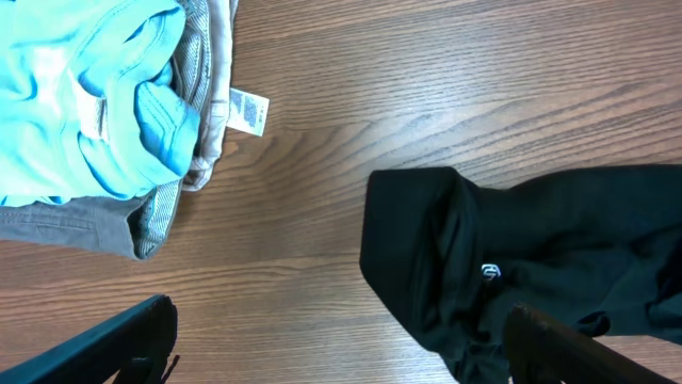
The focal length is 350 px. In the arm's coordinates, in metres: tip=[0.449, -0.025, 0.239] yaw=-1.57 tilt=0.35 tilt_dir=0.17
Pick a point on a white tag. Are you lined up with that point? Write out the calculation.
White tag: pixel (249, 106)
Going straight down, the gripper lands at: (356, 200)
Gap right in the image: about -0.102 m
Gap up in the image: about 0.088 m
Image right, in the arm's axes = (cos(yaw), sin(yaw)) = (cos(-1.57), sin(-1.57)) = (0.001, -1.000)
Image up, in the arm's axes = (-sin(yaw), cos(yaw)) = (1.000, 0.001)
Move = gap right * image right + gap up * image up = -0.102 * (0.001, -1.000) + 0.088 * (1.000, 0.001) = (0.088, 0.102) m
Target = tip + move = (0.449, -0.025) + (0.088, 0.102) = (0.537, 0.077) m
Length of the move = sqrt(0.088^2 + 0.102^2) = 0.135 m
Lined up (within 0.02 m)? 0.135 >= 0.02, so no
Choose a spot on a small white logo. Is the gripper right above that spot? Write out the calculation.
Small white logo: pixel (491, 271)
Going straight down, the gripper lands at: (356, 200)
Gap right in the image: about 0.108 m
Gap up in the image: about -0.045 m
Image right, in the arm's axes = (cos(yaw), sin(yaw)) = (cos(-1.57), sin(-1.57)) = (0.001, -1.000)
Image up, in the arm's axes = (-sin(yaw), cos(yaw)) = (1.000, 0.001)
Move = gap right * image right + gap up * image up = 0.108 * (0.001, -1.000) + (-0.045) * (1.000, 0.001) = (-0.045, -0.108) m
Target = tip + move = (0.449, -0.025) + (-0.045, -0.108) = (0.404, -0.133) m
Length of the move = sqrt((-0.045)^2 + (-0.108)^2) = 0.117 m
Lined up (within 0.02 m)? 0.117 >= 0.02, so no
